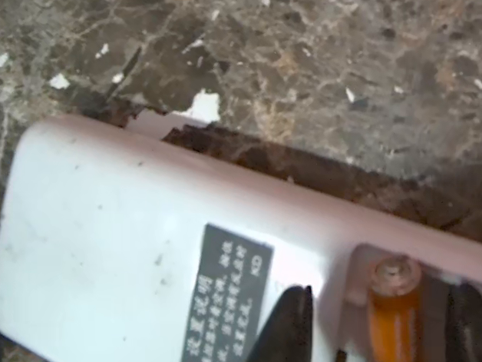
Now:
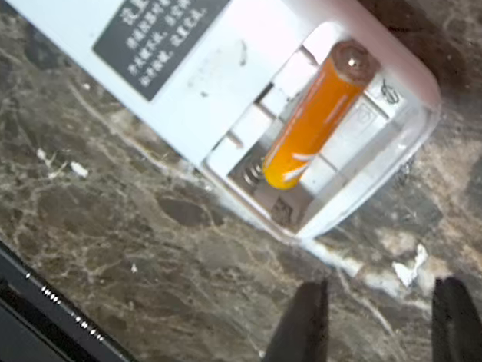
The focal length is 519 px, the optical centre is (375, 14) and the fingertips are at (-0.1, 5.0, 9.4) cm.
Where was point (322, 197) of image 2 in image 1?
out of view
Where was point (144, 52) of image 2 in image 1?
out of view
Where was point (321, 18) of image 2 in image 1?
[350, 246]
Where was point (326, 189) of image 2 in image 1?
out of view
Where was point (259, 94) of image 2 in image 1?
out of view
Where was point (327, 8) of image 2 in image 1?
[353, 233]
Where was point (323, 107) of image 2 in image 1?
[387, 344]
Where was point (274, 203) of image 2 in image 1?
out of view
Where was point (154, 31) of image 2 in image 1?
[217, 349]
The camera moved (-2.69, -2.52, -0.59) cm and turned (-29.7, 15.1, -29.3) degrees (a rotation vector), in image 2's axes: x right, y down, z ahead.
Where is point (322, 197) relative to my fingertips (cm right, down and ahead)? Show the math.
Match in image 1: out of view, so can't triangulate
Depth: about 12.4 cm
Right of the camera: about -1.3 cm
Down from the camera: about 4.1 cm
Offset = (right, down, depth) - fingertips = (-1.3, 4.1, 12.4) - (-0.1, 5.0, 9.4) = (-1.2, -0.9, 3.0) cm
If I closed now, would that point be between the fingertips? no
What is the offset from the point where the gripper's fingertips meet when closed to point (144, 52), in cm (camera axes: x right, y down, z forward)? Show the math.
Match in image 1: out of view, so can't triangulate
Depth: about 11.4 cm
Right of the camera = (x - centre x) * depth / focal length = (144 - 375) * 11.4 / 519 = -5.1 cm
Down from the camera = (y - centre y) * depth / focal length = (52 - 14) * 11.4 / 519 = 0.8 cm
Offset = (right, down, depth) - fingertips = (-5.1, 0.8, 11.4) - (-0.1, 5.0, 9.4) = (-5.0, -4.2, 2.0) cm
If I closed now, would that point be between the fingertips? no
